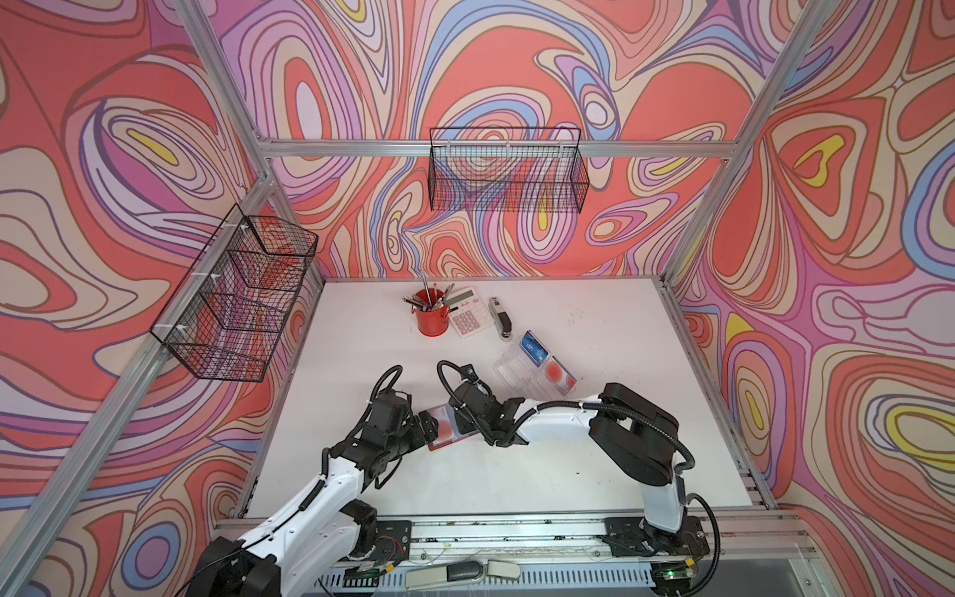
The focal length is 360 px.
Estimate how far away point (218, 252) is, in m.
0.754
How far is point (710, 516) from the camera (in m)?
0.722
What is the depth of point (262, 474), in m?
0.835
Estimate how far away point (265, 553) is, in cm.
42.6
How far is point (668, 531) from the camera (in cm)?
62.8
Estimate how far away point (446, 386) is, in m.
0.696
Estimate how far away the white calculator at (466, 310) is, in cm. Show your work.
Real size ~ 16.0 cm
Endpoints: (455, 288), (478, 333)
Size in pixels = sqrt((478 - 455)**2 + (333 - 288)**2) = 51 px
Distance = focal length * real size / size in pixels = 360 * 16.0 / 51 = 112.9 cm
